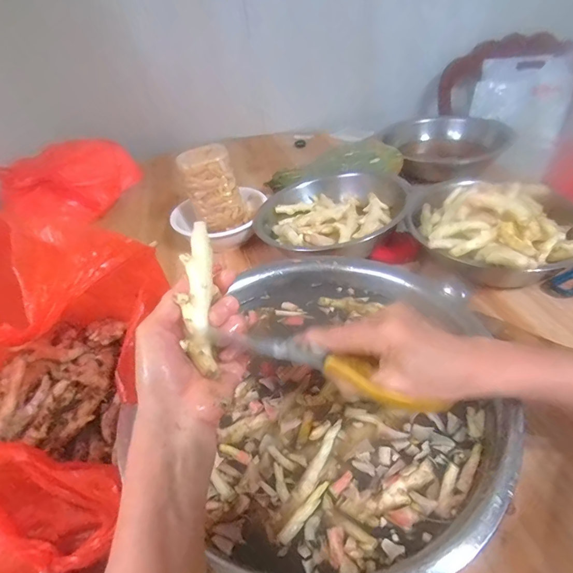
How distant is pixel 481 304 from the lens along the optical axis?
567mm

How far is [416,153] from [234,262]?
0.596m

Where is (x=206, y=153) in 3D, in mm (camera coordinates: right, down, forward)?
(-148, -248, 714)

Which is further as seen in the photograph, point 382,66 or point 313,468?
point 382,66

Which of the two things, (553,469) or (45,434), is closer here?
(553,469)

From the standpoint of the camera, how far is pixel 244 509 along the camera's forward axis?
317 mm

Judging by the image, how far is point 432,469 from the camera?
0.322 m

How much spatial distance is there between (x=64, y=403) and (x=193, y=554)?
0.305 meters

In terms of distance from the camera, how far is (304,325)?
474 millimetres

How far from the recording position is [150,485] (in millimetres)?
254

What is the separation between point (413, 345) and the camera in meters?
0.292

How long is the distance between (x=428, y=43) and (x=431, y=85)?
0.339ft

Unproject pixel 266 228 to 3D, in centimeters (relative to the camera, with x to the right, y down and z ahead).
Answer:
(-3.8, -10.7, 71.0)

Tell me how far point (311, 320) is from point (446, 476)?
0.222m

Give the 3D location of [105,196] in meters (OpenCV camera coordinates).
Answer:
(-0.439, -0.220, 0.929)

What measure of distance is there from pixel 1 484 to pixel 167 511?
19.4 cm

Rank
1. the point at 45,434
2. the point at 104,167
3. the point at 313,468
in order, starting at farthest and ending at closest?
the point at 104,167
the point at 45,434
the point at 313,468

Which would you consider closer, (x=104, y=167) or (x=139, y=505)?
(x=139, y=505)

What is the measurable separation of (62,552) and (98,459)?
0.309 feet

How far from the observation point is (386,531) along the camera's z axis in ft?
0.962

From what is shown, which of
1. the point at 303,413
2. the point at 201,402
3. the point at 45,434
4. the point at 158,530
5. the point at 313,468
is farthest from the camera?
the point at 45,434

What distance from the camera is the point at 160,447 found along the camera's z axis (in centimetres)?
26.5

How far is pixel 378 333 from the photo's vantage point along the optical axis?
293 millimetres
